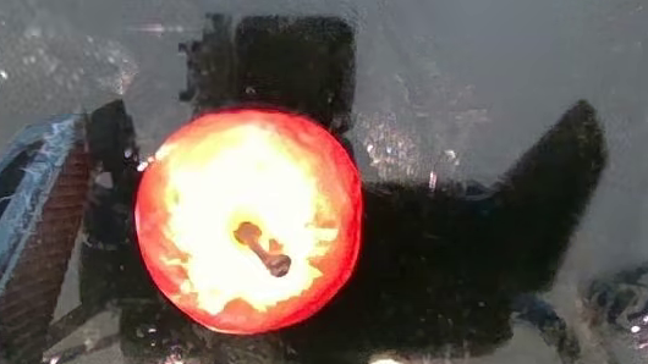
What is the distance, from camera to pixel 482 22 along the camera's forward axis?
14.1cm

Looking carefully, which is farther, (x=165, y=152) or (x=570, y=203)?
(x=570, y=203)

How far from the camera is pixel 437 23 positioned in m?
0.140

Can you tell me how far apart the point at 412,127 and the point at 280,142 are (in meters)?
0.036

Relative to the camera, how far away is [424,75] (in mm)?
141

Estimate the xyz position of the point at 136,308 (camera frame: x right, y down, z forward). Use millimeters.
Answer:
(-33, 22, 141)

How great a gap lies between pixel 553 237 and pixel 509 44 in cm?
3.6

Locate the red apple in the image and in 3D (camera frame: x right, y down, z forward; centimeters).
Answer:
(248, 222), at (-1.0, 0.6, 11.1)

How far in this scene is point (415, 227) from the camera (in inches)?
5.64

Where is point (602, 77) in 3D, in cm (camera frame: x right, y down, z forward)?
(5.0, -1.9, 14.3)

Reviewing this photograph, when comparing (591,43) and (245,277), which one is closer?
(245,277)

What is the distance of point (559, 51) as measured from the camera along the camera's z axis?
14.2cm

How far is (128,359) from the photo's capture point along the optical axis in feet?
0.466

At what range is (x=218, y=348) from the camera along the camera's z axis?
14.3 centimetres

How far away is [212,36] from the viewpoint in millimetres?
138

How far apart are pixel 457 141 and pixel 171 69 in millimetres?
52

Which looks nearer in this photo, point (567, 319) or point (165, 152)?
point (165, 152)
